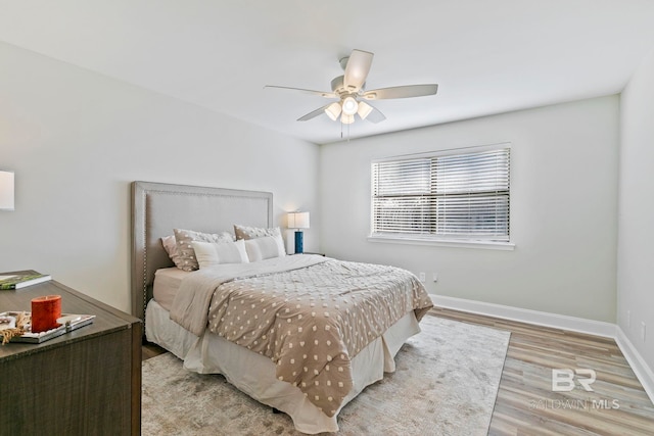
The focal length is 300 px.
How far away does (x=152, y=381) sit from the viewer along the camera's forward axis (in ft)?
7.61

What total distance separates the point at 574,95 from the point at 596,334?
2514 mm

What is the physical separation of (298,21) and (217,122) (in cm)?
209

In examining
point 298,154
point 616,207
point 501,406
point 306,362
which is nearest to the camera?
point 306,362

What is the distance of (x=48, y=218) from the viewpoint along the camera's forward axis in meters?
2.47

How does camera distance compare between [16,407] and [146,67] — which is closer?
[16,407]

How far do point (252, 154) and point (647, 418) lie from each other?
4.35m

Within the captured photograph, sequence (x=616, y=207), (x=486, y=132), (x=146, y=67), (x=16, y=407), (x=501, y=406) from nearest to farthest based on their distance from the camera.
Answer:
1. (x=16, y=407)
2. (x=501, y=406)
3. (x=146, y=67)
4. (x=616, y=207)
5. (x=486, y=132)

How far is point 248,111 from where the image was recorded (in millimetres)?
3709

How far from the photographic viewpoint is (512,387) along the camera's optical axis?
2250mm

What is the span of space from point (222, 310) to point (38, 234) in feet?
5.37

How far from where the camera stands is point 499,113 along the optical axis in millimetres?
3727

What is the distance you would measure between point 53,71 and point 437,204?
14.2 ft

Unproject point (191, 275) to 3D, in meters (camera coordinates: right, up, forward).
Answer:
(-1.15, -0.49, 2.60)

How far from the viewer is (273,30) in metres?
2.09

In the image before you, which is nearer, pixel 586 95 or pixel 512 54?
pixel 512 54

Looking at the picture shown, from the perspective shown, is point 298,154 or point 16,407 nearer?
point 16,407

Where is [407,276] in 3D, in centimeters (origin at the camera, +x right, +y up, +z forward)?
(76, -55, 289)

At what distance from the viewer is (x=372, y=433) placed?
178 centimetres

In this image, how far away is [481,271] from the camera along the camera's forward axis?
152 inches

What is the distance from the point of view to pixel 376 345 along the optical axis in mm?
2277

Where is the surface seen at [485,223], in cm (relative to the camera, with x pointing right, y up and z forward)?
(204, -7, 391)

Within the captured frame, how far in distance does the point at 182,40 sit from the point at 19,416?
2299 millimetres
